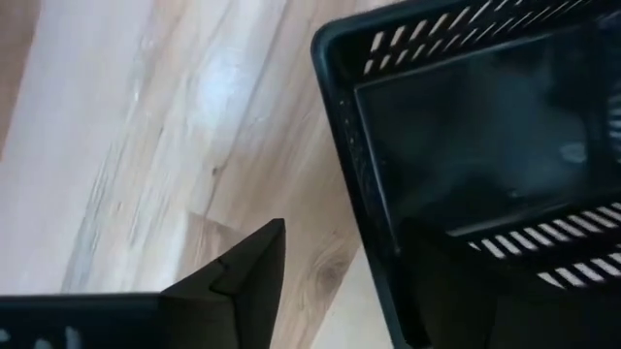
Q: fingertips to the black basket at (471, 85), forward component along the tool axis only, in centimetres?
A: 4.9 centimetres
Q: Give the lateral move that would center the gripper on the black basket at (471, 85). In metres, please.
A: right: 0.060 metres
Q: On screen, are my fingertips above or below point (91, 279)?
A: above
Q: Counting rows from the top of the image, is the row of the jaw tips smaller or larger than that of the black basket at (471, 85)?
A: larger
